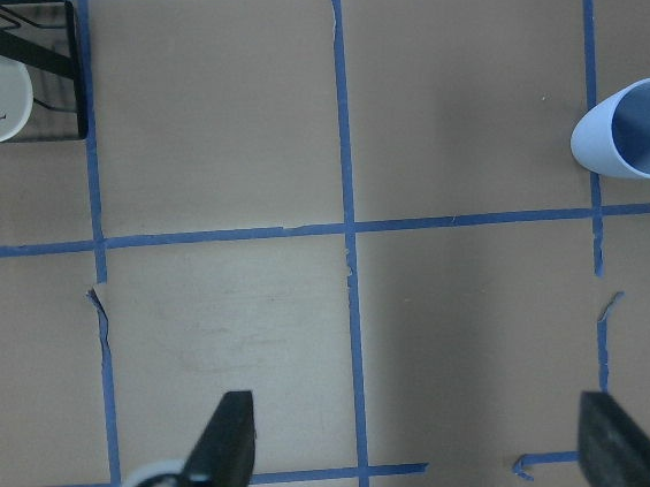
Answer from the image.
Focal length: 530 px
- tool tip to the cup located at [629, 136] along axis (centimeters): 36.1
- side offset the cup located at [629, 136] (centimeters): 23.1 to the right
- the cup located at [629, 136] up/down offset (gripper frame) (centimeters): 9.0 up
